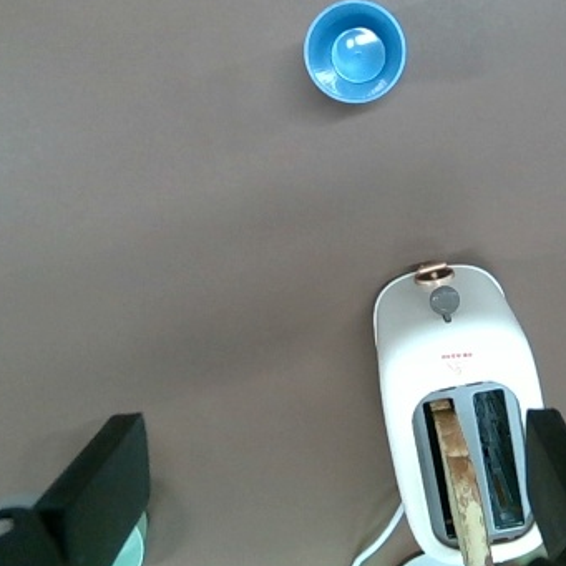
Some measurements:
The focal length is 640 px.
Query: How far back from the lens is the blue cup?
a) 0.386 m
b) 0.592 m
Result: b
Query: The blue cup width?
a) 0.365 m
b) 0.141 m
c) 0.088 m
d) 0.227 m
Result: c
